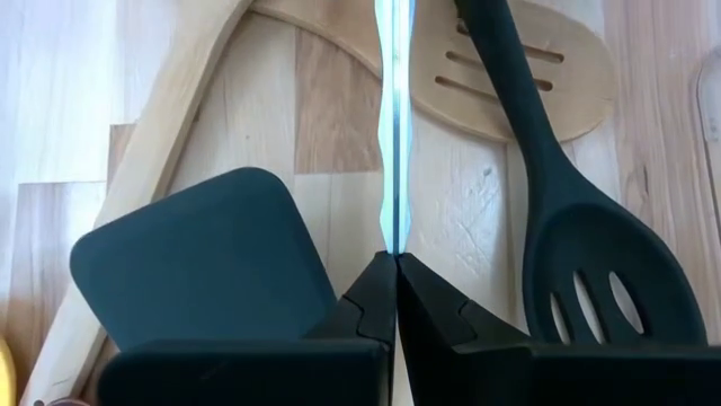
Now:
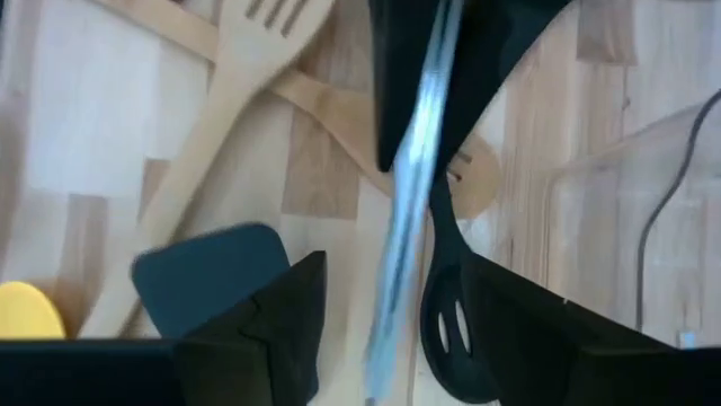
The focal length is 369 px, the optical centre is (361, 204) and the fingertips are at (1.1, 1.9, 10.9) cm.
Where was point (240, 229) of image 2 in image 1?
[228, 174]
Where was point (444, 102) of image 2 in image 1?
out of view
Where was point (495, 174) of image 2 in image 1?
[603, 70]
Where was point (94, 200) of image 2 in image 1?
[49, 187]
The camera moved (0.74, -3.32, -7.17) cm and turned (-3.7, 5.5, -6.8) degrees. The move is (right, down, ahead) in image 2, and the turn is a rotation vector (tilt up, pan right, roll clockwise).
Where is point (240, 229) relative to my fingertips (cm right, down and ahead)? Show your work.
In image 1: (228, 174)
Lens distortion: small
With the camera's turn undone = (228, 174) rotated by (3.7, -5.5, 6.8) degrees = (191, 130)
Disparity in y = 130 - 229 = -99 px
Pixels from centre = 130 - 204 = -74 px
Depth = (focal length * move down - pixels from centre * move ahead) / disparity = (369 * (-3.32) - (-74) * (-7.17)) / (-99) = (-1225.08 - 530.58) / (-99) = -1755.66 / (-99) = 17.7 cm
Right of the camera = (x - centre x) * depth / focal length = (240 - 361) * 17.7 / 369 = -5.8 cm
Down from the camera = (y - centre y) * depth / focal length = (229 - 204) * 17.7 / 369 = 1.2 cm
Offset = (right, down, depth) - fingertips = (-5.8, 1.2, 17.7) - (1.1, 1.9, 10.9) = (-6.9, -0.7, 6.8) cm
Between the fingers? no
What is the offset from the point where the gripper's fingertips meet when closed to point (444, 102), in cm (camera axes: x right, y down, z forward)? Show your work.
In image 1: out of view, so can't triangulate
Depth by eye ≈ 10.0 cm
Right of the camera = (x - centre x) * depth / focal length = (444 - 361) * 10.0 / 369 = 2.2 cm
Down from the camera = (y - centre y) * depth / focal length = (102 - 204) * 10.0 / 369 = -2.8 cm
Offset = (right, down, depth) - fingertips = (2.2, -2.8, 10.0) - (1.1, 1.9, 10.9) = (1.1, -4.7, -0.9) cm
Between the fingers? no
